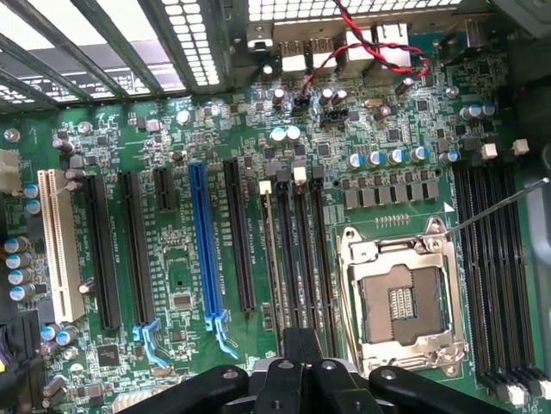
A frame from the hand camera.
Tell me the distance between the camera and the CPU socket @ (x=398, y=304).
214 mm
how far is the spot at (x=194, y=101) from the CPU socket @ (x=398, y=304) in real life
179 mm
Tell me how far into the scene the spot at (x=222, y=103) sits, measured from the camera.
209 mm
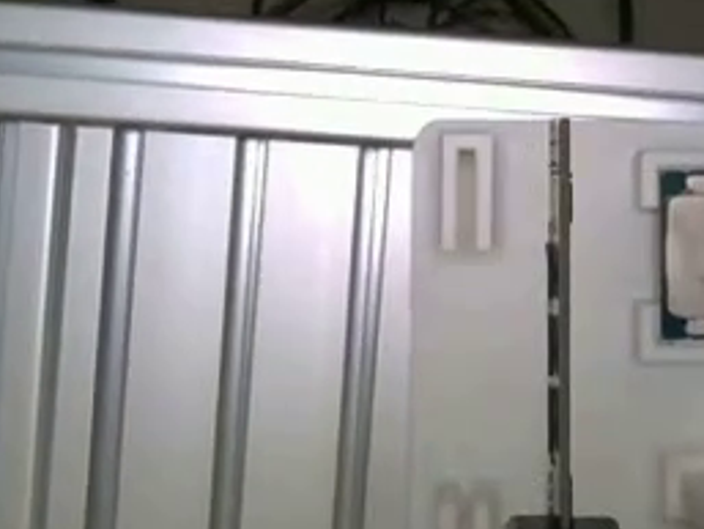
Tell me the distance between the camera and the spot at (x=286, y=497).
362 mm
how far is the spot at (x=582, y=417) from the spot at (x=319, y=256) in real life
98 mm
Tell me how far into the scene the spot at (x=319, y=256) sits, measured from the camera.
355 mm
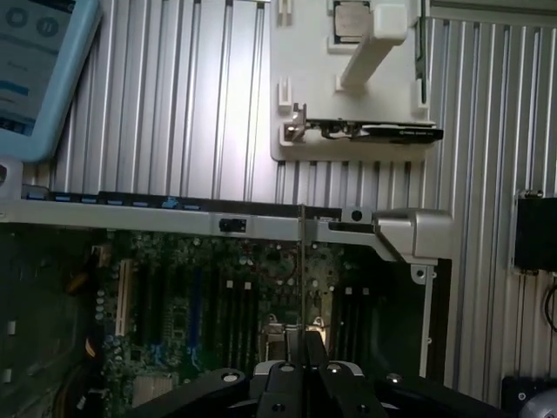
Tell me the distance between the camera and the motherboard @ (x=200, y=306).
402 mm
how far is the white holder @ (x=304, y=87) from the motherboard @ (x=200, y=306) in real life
291 mm
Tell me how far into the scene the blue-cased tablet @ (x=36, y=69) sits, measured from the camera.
384 mm
